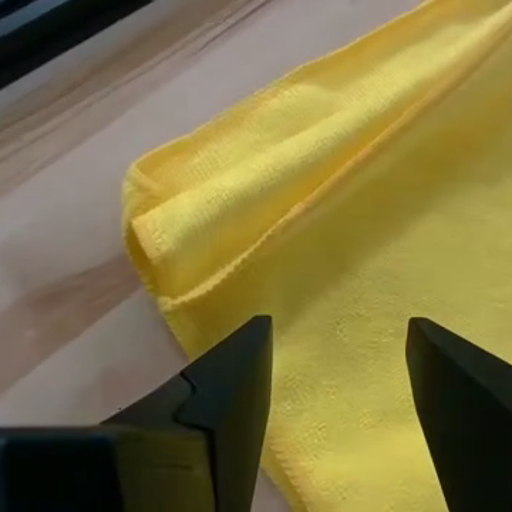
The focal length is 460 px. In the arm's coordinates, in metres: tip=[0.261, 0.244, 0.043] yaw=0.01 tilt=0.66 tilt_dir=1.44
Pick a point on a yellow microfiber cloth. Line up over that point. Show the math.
Yellow microfiber cloth: pixel (484, 177)
Where the gripper would land: (318, 361)
Offset right in the image ≈ 0.069 m
Offset up in the image ≈ 0.074 m
Image right, in the arm's axes = (cos(yaw), sin(yaw)) = (cos(0.01), sin(0.01)) = (1.000, 0.010)
Image up, in the arm's axes = (-sin(yaw), cos(yaw)) = (-0.010, 1.000)
Move = offset right × image right + offset up × image up = 0.069 × (1.000, 0.010) + 0.074 × (-0.010, 1.000) = (0.068, 0.075) m
Target = tip + move = (0.261, 0.244) + (0.068, 0.075) = (0.329, 0.319) m
Length of the move = √(0.068² + 0.075²) = 0.101 m
Lined up before moving (within 0.02 m)? 0.101 ≥ 0.02, so no
